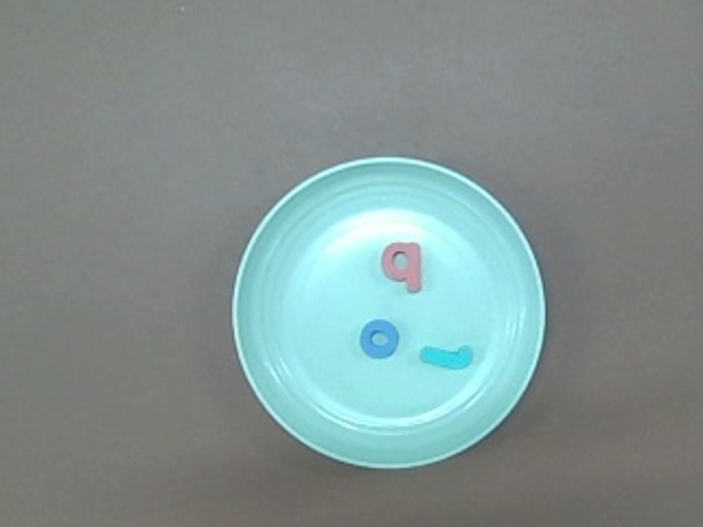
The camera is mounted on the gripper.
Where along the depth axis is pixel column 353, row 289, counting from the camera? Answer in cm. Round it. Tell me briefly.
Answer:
Pixel column 353, row 289 lies at roughly 56 centimetres from the camera.
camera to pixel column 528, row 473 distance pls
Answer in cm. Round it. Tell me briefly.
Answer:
The camera is separated from pixel column 528, row 473 by 56 centimetres.
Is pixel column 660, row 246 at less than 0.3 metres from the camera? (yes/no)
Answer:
no
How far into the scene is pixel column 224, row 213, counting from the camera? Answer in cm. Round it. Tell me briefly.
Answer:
Pixel column 224, row 213 sits 57 centimetres from the camera.
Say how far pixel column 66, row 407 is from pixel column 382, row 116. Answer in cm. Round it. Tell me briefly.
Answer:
The Euclidean distance from pixel column 66, row 407 to pixel column 382, row 116 measures 29 centimetres.
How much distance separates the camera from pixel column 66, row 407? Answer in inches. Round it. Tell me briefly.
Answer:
From the viewpoint of this photo, pixel column 66, row 407 is 23 inches away.
